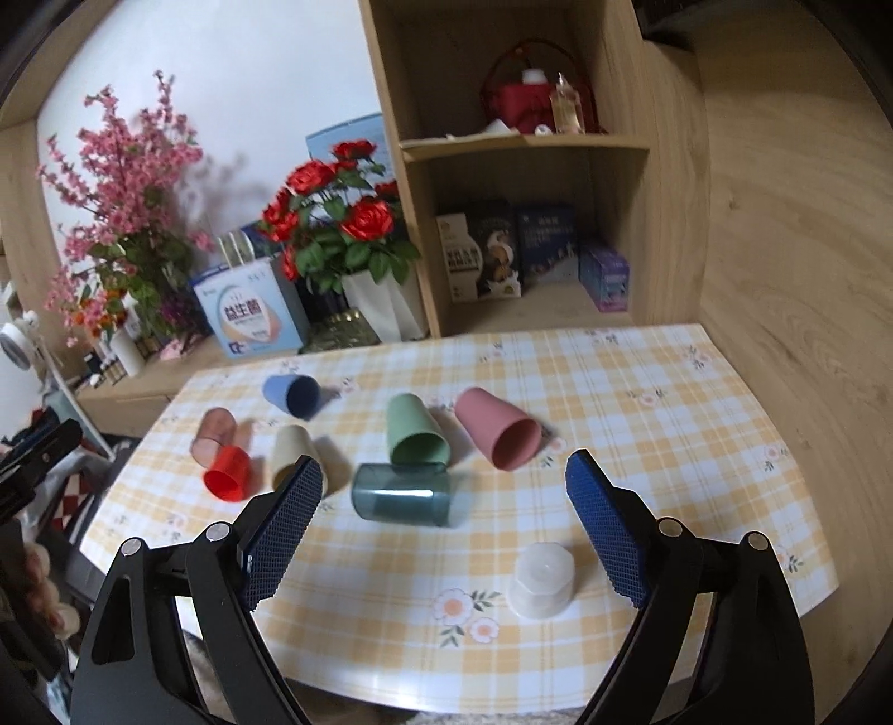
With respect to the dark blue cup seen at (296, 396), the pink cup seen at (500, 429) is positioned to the right in the frame.
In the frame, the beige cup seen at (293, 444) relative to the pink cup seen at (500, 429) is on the left.
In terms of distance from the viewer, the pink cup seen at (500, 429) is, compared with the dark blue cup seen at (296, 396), closer.
